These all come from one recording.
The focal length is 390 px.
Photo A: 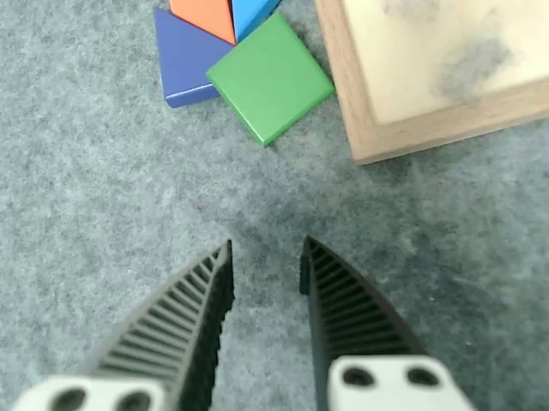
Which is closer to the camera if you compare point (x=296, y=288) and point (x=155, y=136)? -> Point (x=296, y=288).
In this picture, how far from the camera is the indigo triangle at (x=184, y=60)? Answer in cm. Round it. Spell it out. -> Sixteen centimetres.
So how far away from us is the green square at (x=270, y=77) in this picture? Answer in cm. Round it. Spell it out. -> Fourteen centimetres.
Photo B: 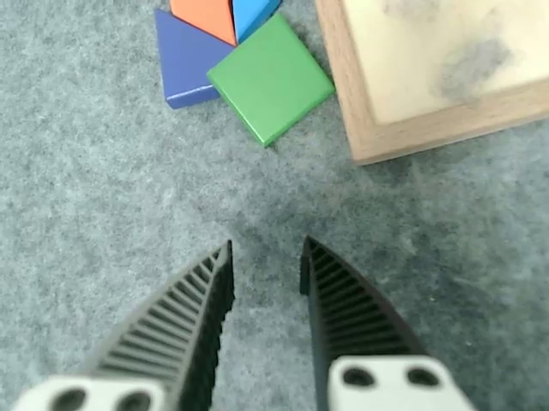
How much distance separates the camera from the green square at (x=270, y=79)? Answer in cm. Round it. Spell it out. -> Fourteen centimetres.
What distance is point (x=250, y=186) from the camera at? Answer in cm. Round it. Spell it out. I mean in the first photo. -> Fifteen centimetres.
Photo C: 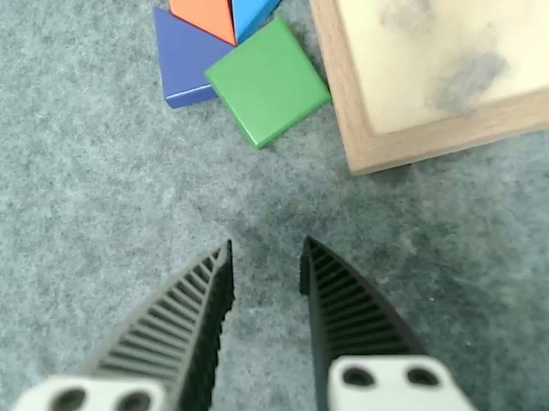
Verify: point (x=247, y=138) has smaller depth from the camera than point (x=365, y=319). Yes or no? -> No.
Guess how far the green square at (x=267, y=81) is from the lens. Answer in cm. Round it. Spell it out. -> Fourteen centimetres.
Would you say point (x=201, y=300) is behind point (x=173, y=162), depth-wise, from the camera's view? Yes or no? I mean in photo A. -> No.
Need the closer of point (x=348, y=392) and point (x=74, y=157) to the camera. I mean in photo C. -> Point (x=348, y=392).
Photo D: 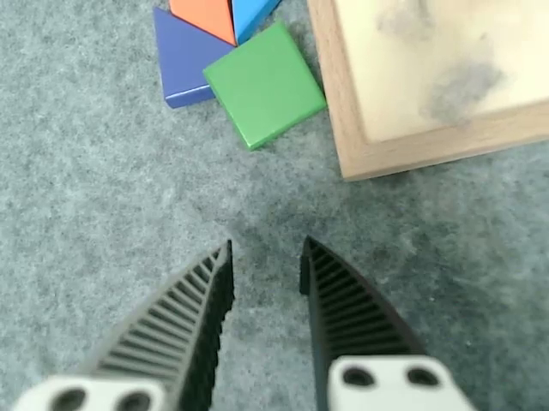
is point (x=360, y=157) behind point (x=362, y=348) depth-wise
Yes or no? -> Yes.
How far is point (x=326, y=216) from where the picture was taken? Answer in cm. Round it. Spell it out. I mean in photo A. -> Fourteen centimetres.
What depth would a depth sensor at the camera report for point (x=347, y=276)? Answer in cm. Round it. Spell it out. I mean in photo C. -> Eleven centimetres.
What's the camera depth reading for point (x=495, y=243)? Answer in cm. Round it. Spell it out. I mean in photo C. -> Thirteen centimetres.
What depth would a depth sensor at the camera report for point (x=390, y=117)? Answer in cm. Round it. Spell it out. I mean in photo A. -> Fourteen centimetres.
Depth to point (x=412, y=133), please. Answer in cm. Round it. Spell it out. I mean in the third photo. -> Thirteen centimetres.
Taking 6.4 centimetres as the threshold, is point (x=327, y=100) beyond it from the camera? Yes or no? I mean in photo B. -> Yes.
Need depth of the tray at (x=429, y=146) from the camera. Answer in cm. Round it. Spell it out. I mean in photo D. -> Thirteen centimetres.
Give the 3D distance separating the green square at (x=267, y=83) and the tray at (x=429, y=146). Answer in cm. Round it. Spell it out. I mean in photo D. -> Six centimetres.
